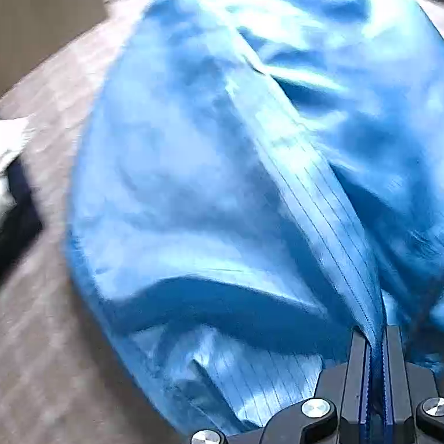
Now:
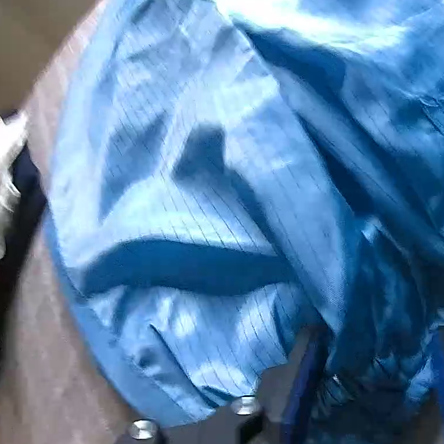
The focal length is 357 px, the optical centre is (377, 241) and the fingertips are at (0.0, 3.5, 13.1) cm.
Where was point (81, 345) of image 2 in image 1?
[95, 373]
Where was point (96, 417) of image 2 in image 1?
out of view
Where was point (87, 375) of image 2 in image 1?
[102, 403]
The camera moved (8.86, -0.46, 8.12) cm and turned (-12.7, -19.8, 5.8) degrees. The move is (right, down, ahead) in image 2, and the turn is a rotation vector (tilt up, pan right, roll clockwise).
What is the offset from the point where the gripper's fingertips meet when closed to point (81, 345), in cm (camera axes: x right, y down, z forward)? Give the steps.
Same point in image 1: (95, 373)
Lens distortion: too large to triangulate
Depth ≈ 18.1 cm
Right of the camera ≈ -21.2 cm
Down from the camera ≈ 7.5 cm
Offset = (right, down, depth) - fingertips = (-21.2, 7.5, 18.1) - (0.0, 3.5, 13.1) = (-21.2, 4.0, 5.0) cm
Would closing now pinch that exact spot? no
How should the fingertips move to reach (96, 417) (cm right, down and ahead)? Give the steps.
Same point in image 1: out of view, so can't triangulate
Depth ≈ 16.8 cm
Right of the camera ≈ -19.7 cm
Down from the camera ≈ 12.3 cm
Offset = (right, down, depth) - fingertips = (-19.7, 12.3, 16.8) - (0.0, 3.5, 13.1) = (-19.7, 8.8, 3.7) cm
Would closing now pinch that exact spot? no
